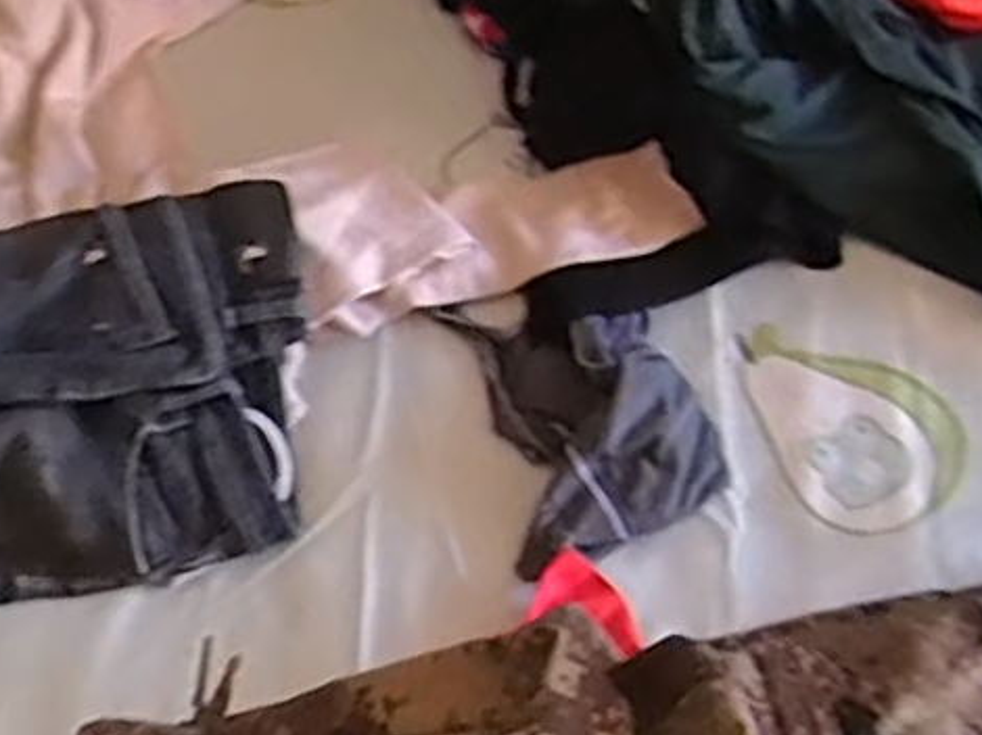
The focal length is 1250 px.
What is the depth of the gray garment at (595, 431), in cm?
92.5
